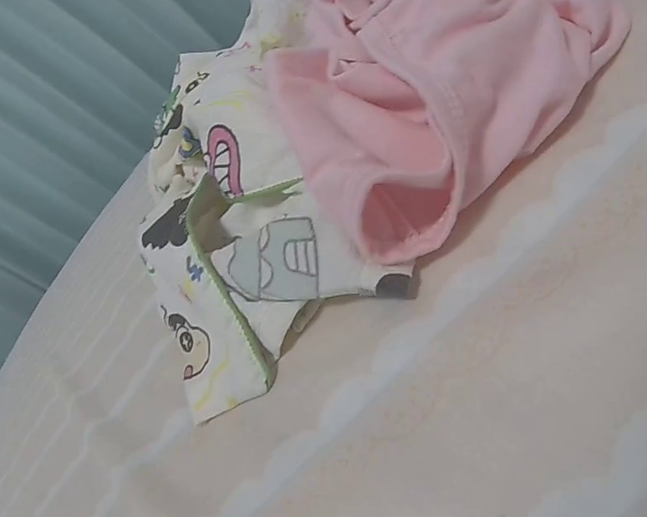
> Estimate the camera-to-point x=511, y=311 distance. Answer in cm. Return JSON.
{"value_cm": 12.5}
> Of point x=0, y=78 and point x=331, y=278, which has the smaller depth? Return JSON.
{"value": "point x=331, y=278"}
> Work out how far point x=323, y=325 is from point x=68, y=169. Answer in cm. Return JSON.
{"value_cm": 142.7}
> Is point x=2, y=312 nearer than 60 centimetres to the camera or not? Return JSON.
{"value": false}
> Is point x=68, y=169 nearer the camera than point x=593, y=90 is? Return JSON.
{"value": false}
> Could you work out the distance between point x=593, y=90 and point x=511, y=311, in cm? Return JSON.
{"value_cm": 11.0}
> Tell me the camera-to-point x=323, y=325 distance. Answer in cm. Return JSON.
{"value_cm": 17.9}
